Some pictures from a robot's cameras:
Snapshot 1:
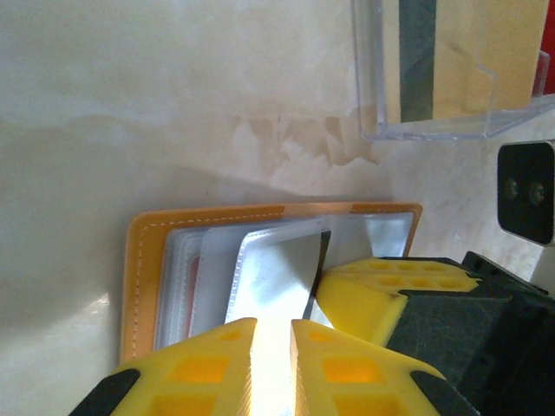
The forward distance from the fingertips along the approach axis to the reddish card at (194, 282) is 0.7 inches.
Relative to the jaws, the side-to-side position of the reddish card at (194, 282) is 1.0 inches left.
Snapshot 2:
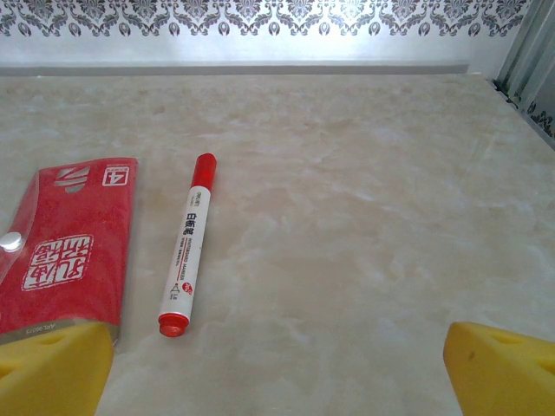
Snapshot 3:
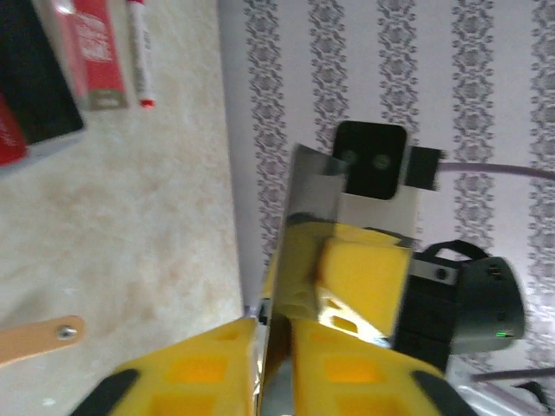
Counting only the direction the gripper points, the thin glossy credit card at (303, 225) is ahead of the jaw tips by 0.4 inches.
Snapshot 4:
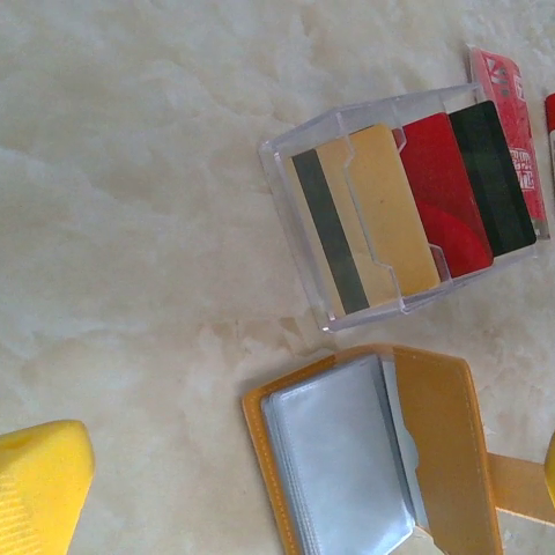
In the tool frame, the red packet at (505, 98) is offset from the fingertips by 6.2 inches right, 1.7 inches up and 13.5 inches forward.
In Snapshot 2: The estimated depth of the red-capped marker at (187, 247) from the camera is 8.2 inches.
